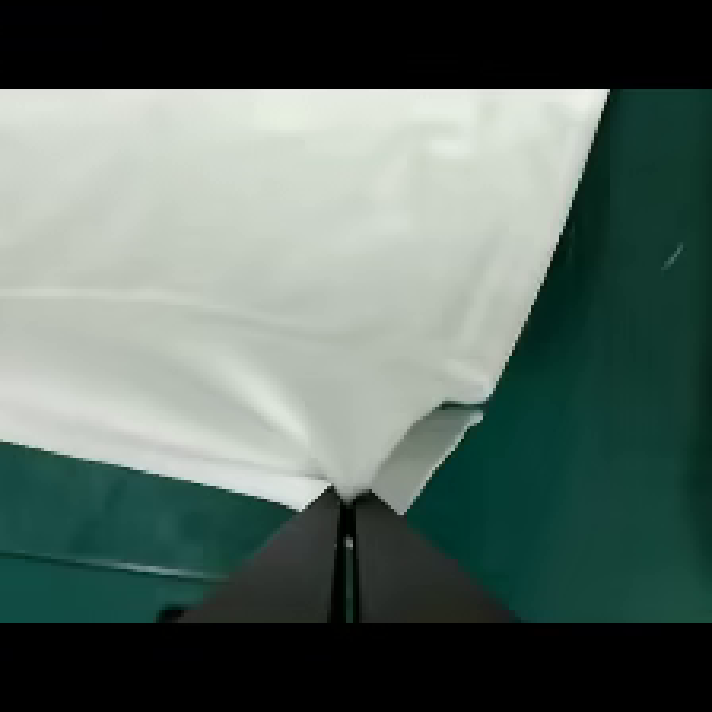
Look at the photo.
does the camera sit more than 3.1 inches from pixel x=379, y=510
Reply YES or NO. YES
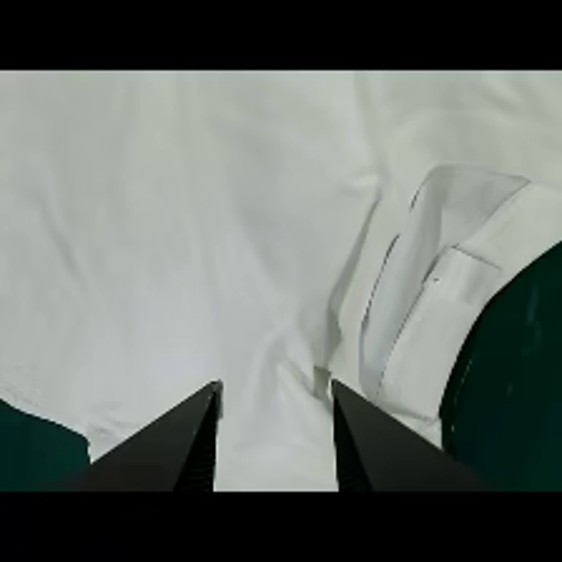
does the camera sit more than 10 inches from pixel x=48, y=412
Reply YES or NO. YES
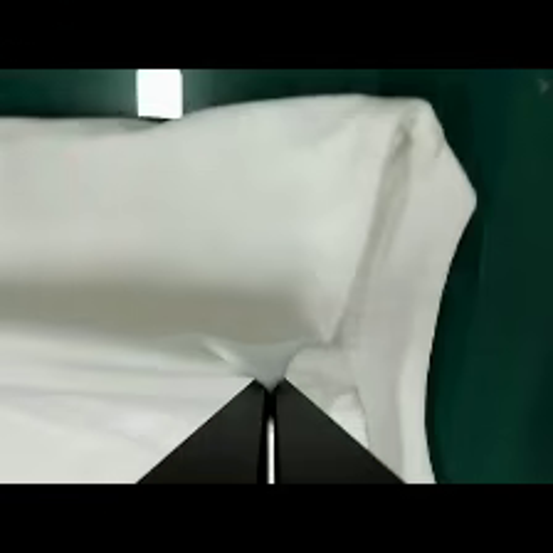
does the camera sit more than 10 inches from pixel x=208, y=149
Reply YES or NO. NO
